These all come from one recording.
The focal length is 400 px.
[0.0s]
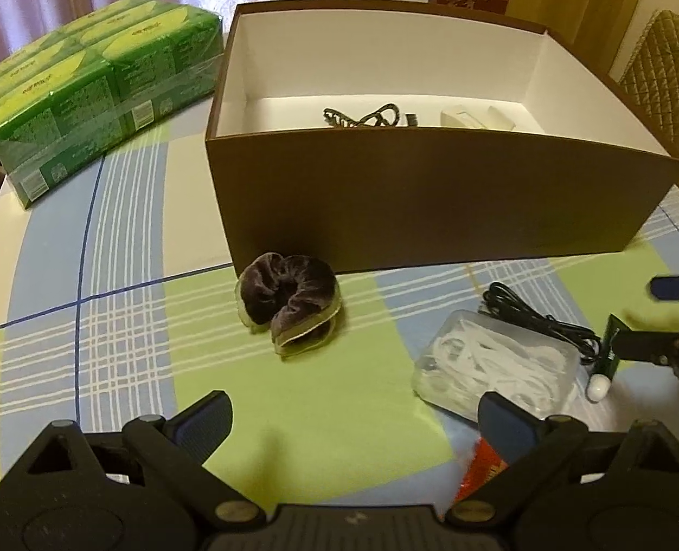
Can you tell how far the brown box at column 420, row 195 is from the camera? 0.214 metres
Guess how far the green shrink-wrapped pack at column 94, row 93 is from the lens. 0.277 metres
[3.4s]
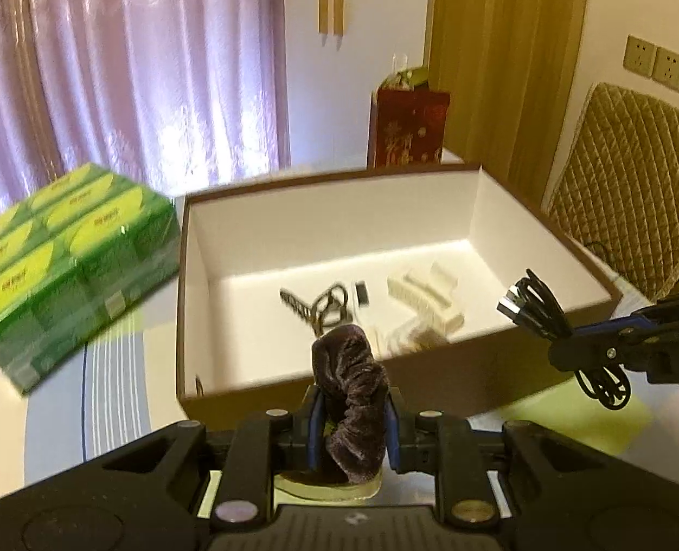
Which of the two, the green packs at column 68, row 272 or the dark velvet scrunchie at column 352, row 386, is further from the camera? the green packs
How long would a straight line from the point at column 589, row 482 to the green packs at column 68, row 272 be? 0.395 metres
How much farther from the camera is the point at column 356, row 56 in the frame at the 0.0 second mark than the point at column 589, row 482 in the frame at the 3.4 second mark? 0.305 metres
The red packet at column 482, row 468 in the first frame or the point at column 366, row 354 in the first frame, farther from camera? the point at column 366, row 354 in the first frame
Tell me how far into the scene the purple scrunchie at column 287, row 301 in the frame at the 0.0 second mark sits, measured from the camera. 0.220 metres
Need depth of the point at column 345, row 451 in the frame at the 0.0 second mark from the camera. 0.202 metres
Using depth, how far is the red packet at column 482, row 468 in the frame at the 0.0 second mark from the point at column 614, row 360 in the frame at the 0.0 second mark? 0.131 metres
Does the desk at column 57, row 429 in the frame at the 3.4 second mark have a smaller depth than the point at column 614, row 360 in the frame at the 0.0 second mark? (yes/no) no
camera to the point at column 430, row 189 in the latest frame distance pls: 0.442 metres
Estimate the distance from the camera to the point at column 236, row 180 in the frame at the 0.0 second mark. 0.185 metres
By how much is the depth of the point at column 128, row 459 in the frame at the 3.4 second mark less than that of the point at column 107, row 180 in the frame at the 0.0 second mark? 0.241 metres
